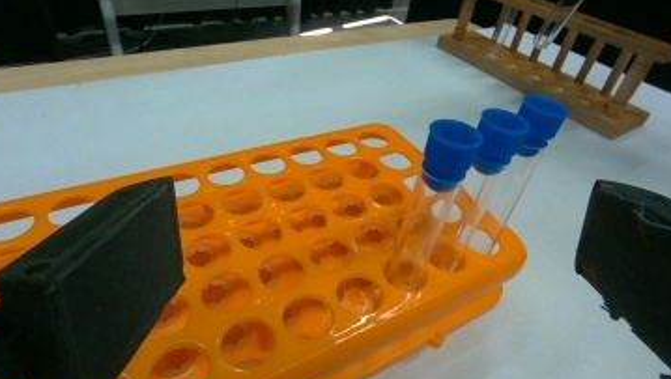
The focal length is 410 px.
Seen from the camera, point (x=227, y=260) lies at a depth of 6.5 inches.
Measured point to point, point (x=51, y=331) and point (x=227, y=260) are 4.4 inches apart.
Between point (x=449, y=305) and point (x=554, y=249), the one lying at greater depth is point (x=554, y=249).
From the viewpoint of this photo, point (x=178, y=312) is 5.8 inches away.
The depth at point (x=131, y=90) is 13.9 inches.
Looking at point (x=51, y=331) and point (x=425, y=75), the camera sits closer to point (x=51, y=331).
As the crow flies, point (x=554, y=249) to point (x=449, y=305) is 5.1 inches.
